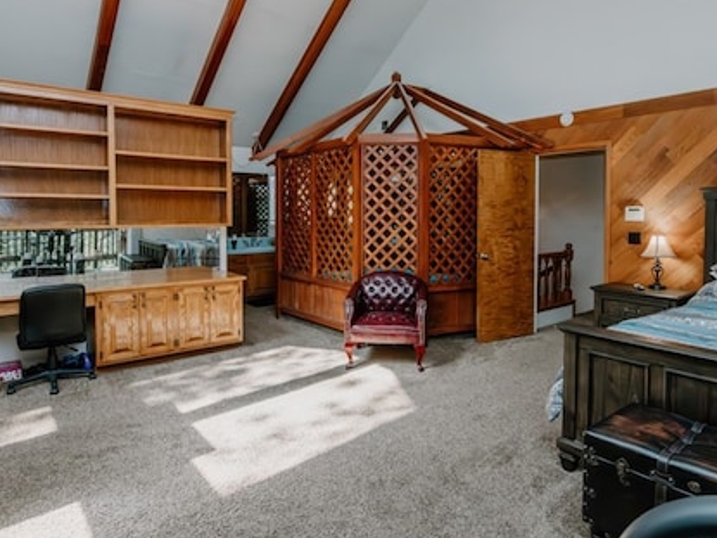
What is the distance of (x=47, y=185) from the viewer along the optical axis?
180 inches

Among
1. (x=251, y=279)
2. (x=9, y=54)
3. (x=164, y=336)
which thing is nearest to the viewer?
(x=164, y=336)

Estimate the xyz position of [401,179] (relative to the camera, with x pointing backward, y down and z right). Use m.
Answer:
(-5.23, -0.99, 0.48)

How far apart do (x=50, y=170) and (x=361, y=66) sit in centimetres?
459

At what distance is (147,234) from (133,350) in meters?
2.04

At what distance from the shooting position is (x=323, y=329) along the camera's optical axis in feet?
19.0

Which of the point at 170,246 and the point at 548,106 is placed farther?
the point at 170,246

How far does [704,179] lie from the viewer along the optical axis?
425cm

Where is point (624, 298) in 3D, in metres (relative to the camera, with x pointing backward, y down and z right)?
(-4.45, 0.26, 2.47)

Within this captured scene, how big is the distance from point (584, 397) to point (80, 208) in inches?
183

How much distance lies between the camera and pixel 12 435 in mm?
3177

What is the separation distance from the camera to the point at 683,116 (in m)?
4.35

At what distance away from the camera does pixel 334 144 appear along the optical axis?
5.51 metres

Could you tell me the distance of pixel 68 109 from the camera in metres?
4.57

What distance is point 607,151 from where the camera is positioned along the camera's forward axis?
494 cm

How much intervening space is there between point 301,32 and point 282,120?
184 cm

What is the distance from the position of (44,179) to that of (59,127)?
50 centimetres

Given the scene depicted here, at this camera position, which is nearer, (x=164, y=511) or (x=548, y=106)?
(x=164, y=511)

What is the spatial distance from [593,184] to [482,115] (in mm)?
2433

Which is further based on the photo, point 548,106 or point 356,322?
point 548,106

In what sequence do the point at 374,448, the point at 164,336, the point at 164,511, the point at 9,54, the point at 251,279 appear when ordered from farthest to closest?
the point at 251,279 → the point at 9,54 → the point at 164,336 → the point at 374,448 → the point at 164,511

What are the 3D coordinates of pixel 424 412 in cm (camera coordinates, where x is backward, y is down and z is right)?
(-344, 99, 46)

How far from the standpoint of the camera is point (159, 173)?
5036 mm
